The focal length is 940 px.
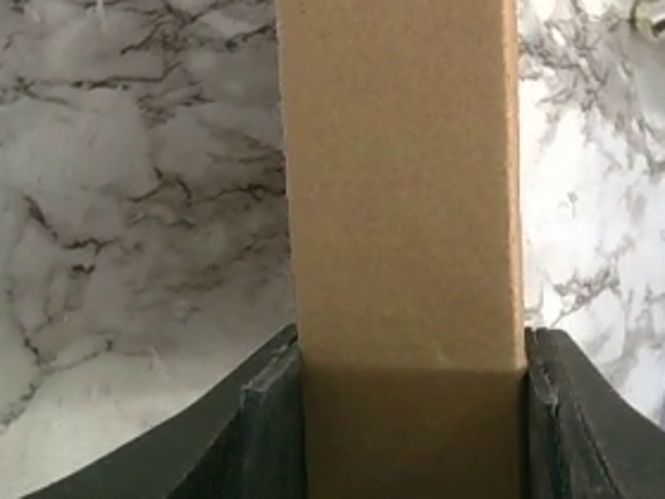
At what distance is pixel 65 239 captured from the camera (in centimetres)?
24.5

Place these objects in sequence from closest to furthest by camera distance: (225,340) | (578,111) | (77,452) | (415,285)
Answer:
(415,285), (77,452), (225,340), (578,111)

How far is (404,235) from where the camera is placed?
12.3cm

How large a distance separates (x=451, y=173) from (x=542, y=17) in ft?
1.101

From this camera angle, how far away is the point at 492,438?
4.96 inches

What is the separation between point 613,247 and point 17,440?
0.406 metres

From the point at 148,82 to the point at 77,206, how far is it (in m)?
0.038

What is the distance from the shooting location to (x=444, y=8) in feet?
0.385

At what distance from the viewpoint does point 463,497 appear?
128 millimetres

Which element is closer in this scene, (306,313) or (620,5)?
(306,313)

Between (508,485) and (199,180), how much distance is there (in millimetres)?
171

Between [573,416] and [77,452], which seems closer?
[573,416]

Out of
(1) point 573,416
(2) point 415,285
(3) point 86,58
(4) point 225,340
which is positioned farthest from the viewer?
(4) point 225,340

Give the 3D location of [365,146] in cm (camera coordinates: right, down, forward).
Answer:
(0.5, -1.3, 12.2)

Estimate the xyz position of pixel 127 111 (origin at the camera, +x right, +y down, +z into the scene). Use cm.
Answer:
(-5.3, -3.6, 25.2)

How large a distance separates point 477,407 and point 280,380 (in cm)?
2.8

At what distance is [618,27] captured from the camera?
0.505 m

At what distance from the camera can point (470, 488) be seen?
5.03 inches

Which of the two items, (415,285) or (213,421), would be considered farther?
(415,285)

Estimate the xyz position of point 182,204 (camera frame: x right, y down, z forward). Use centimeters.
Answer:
(-4.2, -1.3, 27.4)

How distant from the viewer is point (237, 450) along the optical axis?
0.321 ft

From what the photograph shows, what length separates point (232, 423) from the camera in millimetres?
103

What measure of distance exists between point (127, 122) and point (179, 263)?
0.046m
